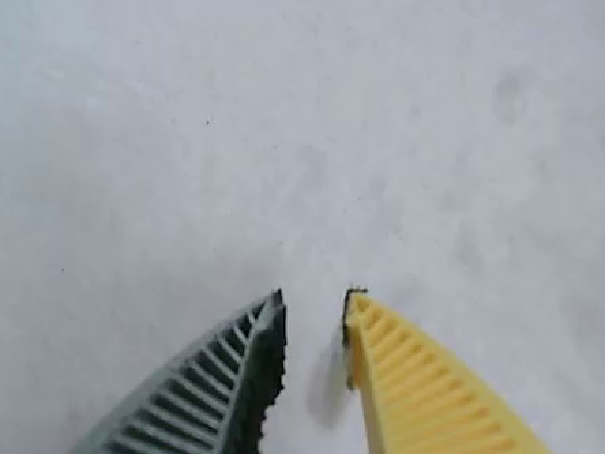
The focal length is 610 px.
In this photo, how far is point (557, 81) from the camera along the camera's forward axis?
8.33 inches

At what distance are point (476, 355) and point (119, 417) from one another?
11.0cm

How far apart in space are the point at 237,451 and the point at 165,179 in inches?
5.09

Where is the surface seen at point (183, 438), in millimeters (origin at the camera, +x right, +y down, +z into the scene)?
(-18, 31, 94)

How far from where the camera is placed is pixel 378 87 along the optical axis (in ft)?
0.713

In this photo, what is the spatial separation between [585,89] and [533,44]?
0.026 m

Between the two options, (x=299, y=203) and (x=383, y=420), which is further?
(x=299, y=203)

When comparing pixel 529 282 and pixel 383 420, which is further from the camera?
pixel 529 282

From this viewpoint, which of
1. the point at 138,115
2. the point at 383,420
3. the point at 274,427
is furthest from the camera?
the point at 138,115

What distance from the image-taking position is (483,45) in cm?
22.2

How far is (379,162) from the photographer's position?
20.3 centimetres

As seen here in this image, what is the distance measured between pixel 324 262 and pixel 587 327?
7.7cm

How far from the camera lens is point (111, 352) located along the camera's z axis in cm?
18.4

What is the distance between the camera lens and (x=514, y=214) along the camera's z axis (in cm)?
19.0

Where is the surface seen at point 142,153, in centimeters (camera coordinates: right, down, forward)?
(-5.5, -2.6, 21.4)

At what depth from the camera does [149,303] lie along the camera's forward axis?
0.190 meters

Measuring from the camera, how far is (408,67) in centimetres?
22.0

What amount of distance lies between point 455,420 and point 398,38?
16.5cm

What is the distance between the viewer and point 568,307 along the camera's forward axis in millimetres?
176

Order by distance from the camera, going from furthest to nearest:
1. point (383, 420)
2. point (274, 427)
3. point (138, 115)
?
point (138, 115), point (274, 427), point (383, 420)

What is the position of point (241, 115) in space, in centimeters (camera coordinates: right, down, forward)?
(-2.2, -4.0, 21.8)

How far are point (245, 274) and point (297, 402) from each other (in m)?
0.041

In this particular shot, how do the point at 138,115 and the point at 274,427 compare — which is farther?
the point at 138,115
